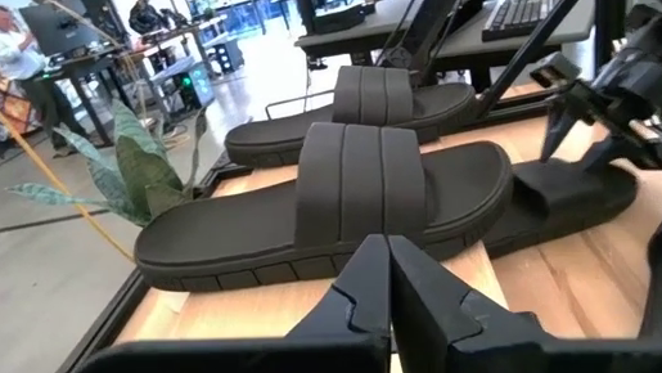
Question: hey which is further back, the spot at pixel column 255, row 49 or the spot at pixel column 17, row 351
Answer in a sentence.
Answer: My answer is the spot at pixel column 255, row 49.

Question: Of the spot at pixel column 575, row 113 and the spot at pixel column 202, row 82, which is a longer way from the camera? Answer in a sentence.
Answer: That's the spot at pixel column 202, row 82.

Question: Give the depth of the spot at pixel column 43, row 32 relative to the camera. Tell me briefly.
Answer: Approximately 3.91 metres.

